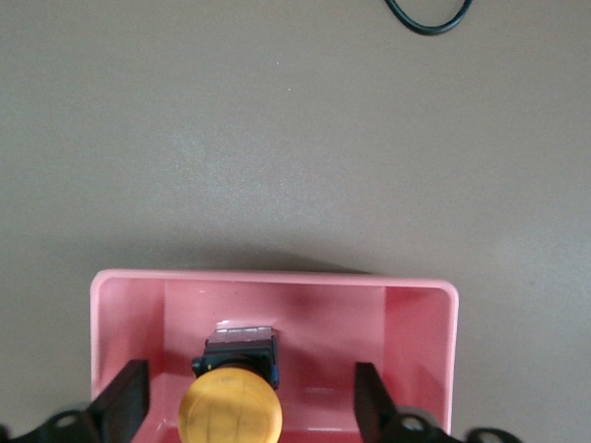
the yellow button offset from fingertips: left: 0.7 centimeters, then down: 0.2 centimeters, then back: 2.6 centimeters
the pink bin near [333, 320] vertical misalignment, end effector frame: up: 0.4 centimeters
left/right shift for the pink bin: right: 4.2 centimeters
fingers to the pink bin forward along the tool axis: 5.7 centimeters
